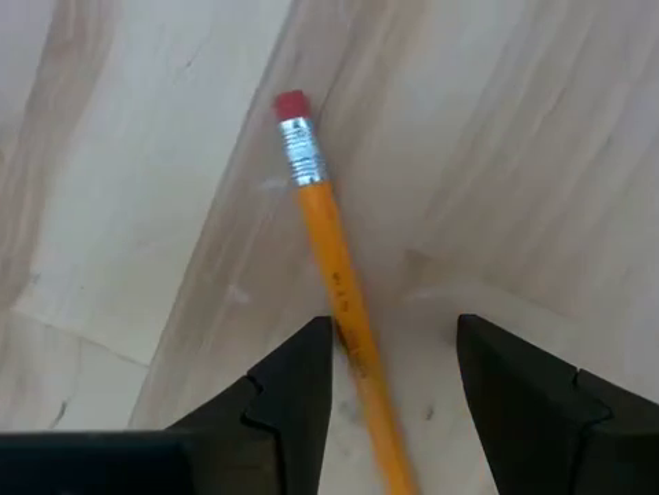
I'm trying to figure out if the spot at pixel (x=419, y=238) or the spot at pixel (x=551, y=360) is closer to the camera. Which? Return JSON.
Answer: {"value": "spot at pixel (x=551, y=360)"}
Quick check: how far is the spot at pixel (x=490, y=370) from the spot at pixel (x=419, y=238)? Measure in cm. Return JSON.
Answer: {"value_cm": 4.2}
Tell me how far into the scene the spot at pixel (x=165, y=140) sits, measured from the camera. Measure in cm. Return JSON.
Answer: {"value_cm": 11.1}
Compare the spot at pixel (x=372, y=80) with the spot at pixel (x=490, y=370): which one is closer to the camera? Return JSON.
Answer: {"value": "spot at pixel (x=490, y=370)"}
